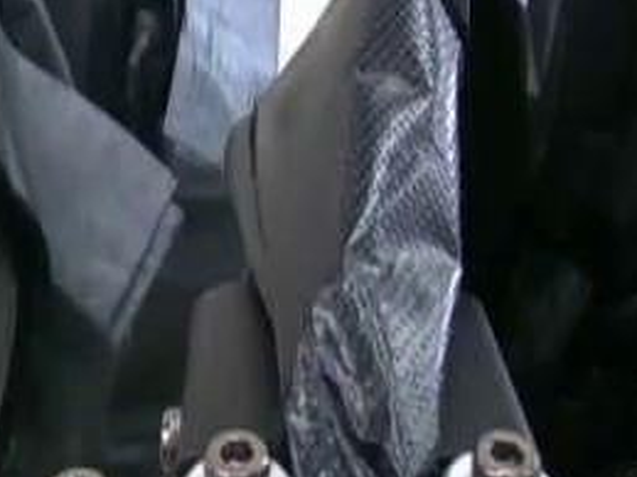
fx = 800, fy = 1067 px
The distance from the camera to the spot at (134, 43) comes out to 405 mm.
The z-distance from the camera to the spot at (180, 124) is 376 mm.
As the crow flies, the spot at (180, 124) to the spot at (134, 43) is 54 mm.
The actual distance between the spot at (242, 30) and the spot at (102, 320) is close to 139 mm.
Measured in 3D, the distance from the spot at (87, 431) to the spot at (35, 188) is 84 mm.
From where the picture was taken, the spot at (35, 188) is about 340 mm away.
